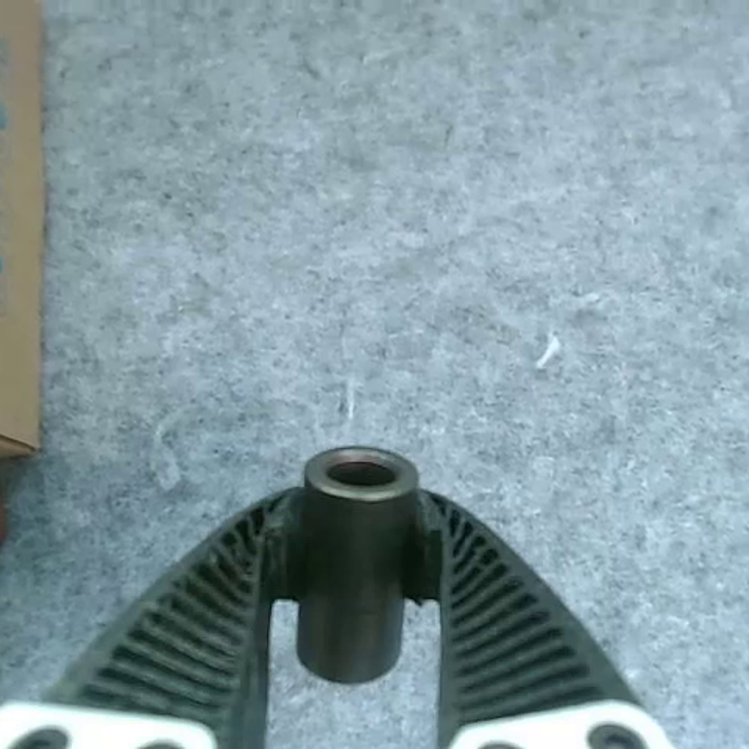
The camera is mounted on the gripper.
How long is the dark cylindrical metal sleeve located at x=358, y=511 please in mm? Tell me briefly.

close to 40 millimeters

Please tell me the depth of the dark cylindrical metal sleeve located at x=358, y=511 as seen from the camera. In mm, please. Tell me briefly.

109 millimeters from the camera.

Quick check: width of the dark cylindrical metal sleeve located at x=358, y=511 in mm? Tell me briefly.

About 16 millimeters, judging by the image.

